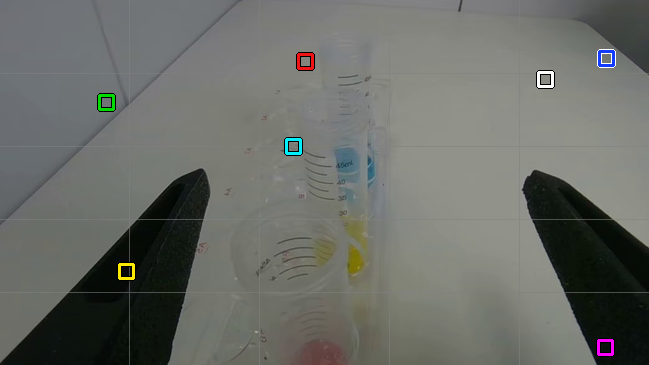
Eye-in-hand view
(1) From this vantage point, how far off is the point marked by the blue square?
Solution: 52.9cm
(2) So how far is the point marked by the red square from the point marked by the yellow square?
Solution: 46.2cm
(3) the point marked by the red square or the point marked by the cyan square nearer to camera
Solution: the point marked by the cyan square
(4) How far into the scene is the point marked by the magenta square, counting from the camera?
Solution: 8.1cm
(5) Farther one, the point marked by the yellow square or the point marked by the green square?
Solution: the point marked by the green square
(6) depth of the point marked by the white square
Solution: 48.1cm
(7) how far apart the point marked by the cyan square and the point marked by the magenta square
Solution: 30.2cm
